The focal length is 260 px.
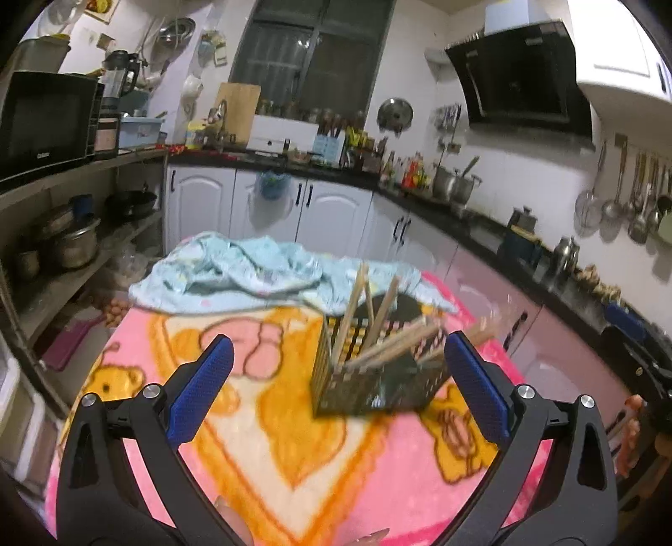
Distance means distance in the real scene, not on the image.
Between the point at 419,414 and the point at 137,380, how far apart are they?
40.7 centimetres

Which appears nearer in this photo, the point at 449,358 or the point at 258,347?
the point at 449,358

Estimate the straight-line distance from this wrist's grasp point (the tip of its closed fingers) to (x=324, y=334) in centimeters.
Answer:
16.7

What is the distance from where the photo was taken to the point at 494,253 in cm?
64.4

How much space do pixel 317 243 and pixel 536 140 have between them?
1.441 meters

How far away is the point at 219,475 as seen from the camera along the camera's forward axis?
0.615 feet

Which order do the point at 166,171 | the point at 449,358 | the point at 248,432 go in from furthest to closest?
1. the point at 166,171
2. the point at 248,432
3. the point at 449,358

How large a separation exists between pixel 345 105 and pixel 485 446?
2188 millimetres

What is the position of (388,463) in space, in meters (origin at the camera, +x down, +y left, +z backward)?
(0.242, -0.065, -0.248)

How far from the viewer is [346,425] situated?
293 mm

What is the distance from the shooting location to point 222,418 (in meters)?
0.257

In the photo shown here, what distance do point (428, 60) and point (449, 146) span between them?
913mm

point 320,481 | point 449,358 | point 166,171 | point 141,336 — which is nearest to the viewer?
point 449,358

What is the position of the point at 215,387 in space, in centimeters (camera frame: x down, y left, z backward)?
(4.8, 4.8, -8.7)

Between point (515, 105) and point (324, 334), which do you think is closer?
point (324, 334)

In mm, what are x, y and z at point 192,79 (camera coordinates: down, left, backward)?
(-1269, 966, -1195)

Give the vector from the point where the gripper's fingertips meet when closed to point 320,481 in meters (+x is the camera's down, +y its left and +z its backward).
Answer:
(0.202, 0.017, -0.083)

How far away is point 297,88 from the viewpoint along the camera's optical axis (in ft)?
5.546

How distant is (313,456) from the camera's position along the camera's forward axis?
24.3 centimetres

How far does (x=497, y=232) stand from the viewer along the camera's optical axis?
101.2 centimetres

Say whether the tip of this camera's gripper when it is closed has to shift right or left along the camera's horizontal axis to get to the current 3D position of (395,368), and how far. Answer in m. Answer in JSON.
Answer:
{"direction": "right", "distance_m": 0.069}

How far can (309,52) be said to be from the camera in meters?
1.554

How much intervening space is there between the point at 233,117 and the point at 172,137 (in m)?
0.480

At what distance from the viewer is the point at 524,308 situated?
1.757 feet

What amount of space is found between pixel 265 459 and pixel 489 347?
51.5 centimetres

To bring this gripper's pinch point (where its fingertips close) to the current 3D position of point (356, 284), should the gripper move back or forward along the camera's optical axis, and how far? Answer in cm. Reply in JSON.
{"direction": "forward", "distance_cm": 17.5}

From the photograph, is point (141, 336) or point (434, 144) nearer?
point (141, 336)
